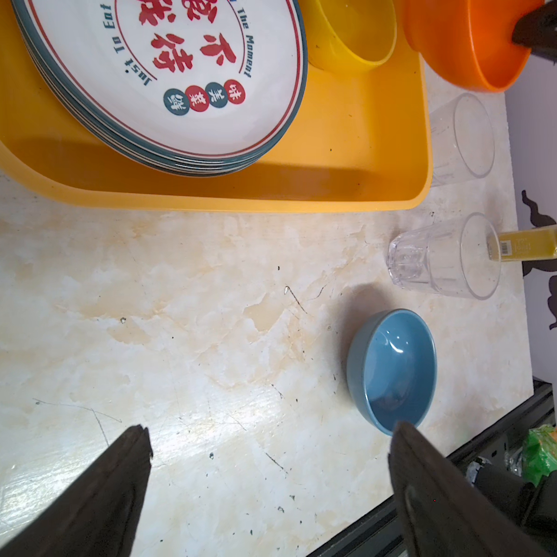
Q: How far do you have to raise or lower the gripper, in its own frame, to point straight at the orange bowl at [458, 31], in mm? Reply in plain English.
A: In the gripper's frame, the vertical correction needed to align with the orange bowl at [458, 31] is 119 millimeters up.
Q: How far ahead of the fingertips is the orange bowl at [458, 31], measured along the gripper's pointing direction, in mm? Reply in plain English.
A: The orange bowl at [458, 31] lies ahead of the gripper tips, along the gripper axis, by 150 millimeters.
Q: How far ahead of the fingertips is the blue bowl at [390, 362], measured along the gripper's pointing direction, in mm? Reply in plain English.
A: The blue bowl at [390, 362] lies ahead of the gripper tips, along the gripper axis, by 207 millimeters.
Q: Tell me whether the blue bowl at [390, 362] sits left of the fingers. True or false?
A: False.
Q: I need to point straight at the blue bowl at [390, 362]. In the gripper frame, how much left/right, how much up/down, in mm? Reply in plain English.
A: In the gripper's frame, pointing the fingers straight at the blue bowl at [390, 362] calls for a shift of 144 millimeters right and 163 millimeters down.
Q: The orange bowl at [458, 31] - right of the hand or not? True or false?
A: True.
